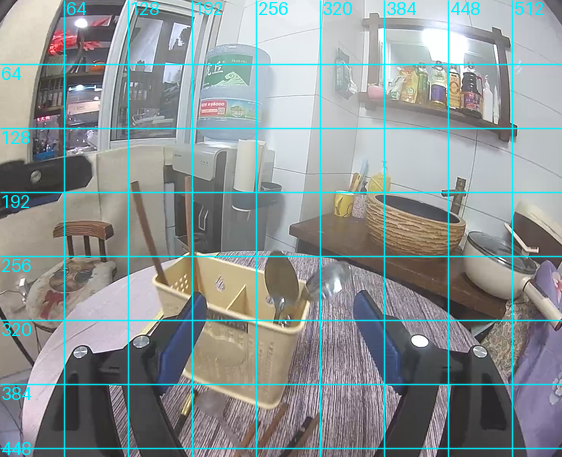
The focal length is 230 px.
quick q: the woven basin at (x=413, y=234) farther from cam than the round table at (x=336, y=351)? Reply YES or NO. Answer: YES
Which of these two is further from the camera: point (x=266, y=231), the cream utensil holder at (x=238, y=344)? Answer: Point (x=266, y=231)
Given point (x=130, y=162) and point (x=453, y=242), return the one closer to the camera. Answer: Point (x=453, y=242)
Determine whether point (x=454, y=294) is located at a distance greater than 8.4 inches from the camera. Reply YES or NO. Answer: YES
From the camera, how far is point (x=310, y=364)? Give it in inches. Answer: 11.2 inches
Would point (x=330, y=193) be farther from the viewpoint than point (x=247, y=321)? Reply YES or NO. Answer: YES
